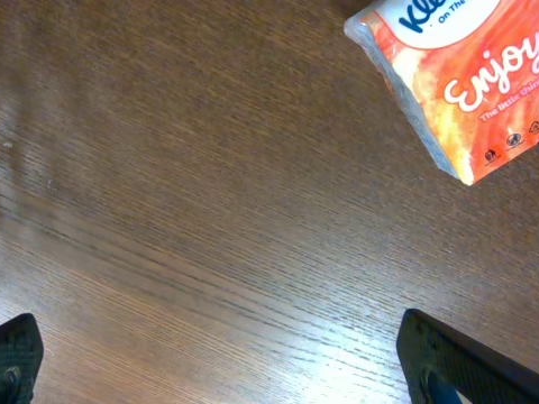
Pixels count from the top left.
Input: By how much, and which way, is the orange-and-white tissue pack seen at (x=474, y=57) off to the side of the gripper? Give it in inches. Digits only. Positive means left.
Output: -3.2
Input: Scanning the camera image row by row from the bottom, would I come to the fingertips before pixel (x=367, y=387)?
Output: no
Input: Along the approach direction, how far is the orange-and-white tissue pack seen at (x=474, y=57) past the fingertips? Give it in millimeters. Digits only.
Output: 53
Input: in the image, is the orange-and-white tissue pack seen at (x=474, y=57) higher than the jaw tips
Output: yes
